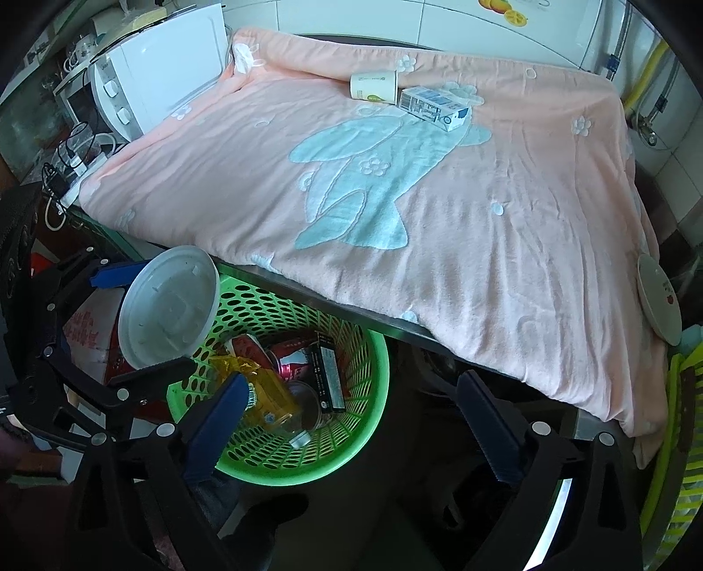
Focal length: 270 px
Measured point to point, the surface at (x=319, y=94) and the surface at (x=463, y=461) are 934 millimeters apart.
The depth offset of the small carton near (x=435, y=107) relative to the basket near (x=374, y=387) is 66 millimeters.
The scene depth at the pink blanket near (x=483, y=197) is 307 millimeters.
The scene depth at the dark box near (x=327, y=378) is 385 millimeters.
The distance between the lens and the yellow wrapper near (x=264, y=395) is 329 millimeters.
